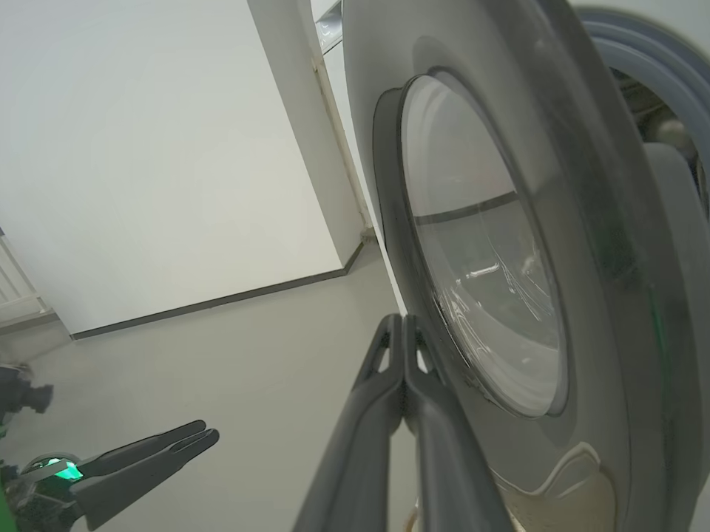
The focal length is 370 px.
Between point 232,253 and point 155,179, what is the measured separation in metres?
0.471

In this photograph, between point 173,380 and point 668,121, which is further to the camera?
point 173,380

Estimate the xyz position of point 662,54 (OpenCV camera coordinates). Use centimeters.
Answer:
(20.3, -14.1, 21.4)

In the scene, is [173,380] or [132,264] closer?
[173,380]

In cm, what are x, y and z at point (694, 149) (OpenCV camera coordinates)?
(23.3, -8.1, 22.2)

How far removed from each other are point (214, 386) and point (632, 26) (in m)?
1.250

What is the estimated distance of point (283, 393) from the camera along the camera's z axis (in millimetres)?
1007

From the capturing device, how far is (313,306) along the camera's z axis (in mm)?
1485

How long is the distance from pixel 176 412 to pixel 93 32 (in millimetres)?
1547

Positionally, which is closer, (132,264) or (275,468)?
(275,468)

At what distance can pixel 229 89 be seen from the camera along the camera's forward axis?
1.520 metres

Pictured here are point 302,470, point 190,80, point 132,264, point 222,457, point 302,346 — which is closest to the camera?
point 302,470

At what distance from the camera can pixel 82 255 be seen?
199.2cm

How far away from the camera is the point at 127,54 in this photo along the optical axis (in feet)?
5.026

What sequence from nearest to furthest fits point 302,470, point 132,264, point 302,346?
point 302,470 < point 302,346 < point 132,264

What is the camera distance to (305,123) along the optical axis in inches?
63.39

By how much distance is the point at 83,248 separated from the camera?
197.6 centimetres

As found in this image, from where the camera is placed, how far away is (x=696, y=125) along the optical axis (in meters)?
0.214

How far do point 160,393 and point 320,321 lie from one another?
558mm

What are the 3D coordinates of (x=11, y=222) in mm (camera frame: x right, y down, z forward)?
(-1716, -221, 1917)

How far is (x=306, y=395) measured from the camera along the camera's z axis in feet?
3.144

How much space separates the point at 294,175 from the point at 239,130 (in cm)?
28.8

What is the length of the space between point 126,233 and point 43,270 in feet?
1.881
